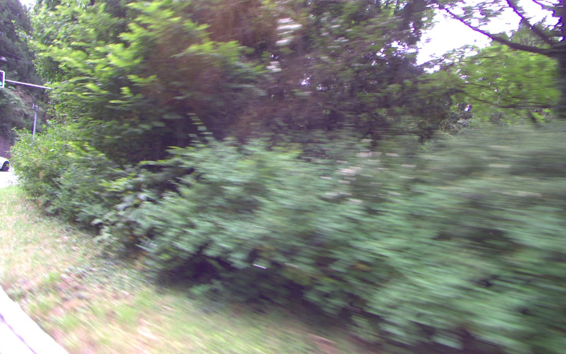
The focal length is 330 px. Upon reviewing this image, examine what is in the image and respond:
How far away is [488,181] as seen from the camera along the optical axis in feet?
7.95

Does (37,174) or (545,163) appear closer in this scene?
(545,163)

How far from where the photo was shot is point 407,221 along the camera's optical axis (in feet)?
11.0

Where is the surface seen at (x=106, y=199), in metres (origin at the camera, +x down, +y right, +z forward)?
(0.34, -2.78, 5.08)

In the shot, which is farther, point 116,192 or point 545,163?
point 116,192

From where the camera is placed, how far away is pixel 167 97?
4.92m

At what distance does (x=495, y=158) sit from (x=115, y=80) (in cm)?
496

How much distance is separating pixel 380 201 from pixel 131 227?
10.8 ft

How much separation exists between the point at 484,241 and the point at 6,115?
4198 cm

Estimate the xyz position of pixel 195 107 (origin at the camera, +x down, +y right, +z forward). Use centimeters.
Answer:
(-107, -141, 530)

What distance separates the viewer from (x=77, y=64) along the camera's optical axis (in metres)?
4.43

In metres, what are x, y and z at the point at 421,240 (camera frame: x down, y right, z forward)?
(0.54, 1.22, 2.95)

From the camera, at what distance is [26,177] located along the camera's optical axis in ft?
21.2

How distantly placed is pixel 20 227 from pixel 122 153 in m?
2.16

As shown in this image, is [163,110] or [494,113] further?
[163,110]

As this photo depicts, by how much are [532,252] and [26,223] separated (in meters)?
7.17

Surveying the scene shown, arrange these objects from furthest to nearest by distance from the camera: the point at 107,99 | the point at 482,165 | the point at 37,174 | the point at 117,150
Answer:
the point at 37,174, the point at 117,150, the point at 107,99, the point at 482,165

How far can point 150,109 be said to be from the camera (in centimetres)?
470

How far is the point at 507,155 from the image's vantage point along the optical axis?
2.85m

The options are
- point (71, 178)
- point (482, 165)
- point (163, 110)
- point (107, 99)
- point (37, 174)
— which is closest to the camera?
point (482, 165)

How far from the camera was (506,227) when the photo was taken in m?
2.57

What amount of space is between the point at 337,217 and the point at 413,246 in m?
0.73

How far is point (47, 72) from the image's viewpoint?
9.88 meters
